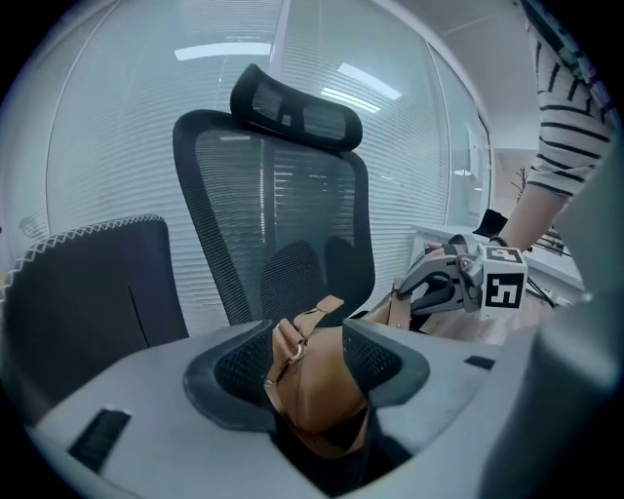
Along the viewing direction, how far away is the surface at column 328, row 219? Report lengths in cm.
35.4 centimeters
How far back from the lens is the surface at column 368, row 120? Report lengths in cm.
44.6 centimeters
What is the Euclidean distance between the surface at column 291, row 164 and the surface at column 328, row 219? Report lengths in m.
0.155 meters
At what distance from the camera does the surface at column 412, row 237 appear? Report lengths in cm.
67.6 centimeters
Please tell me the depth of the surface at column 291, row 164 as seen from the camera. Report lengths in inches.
11.6 inches
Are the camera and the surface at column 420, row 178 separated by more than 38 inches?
no
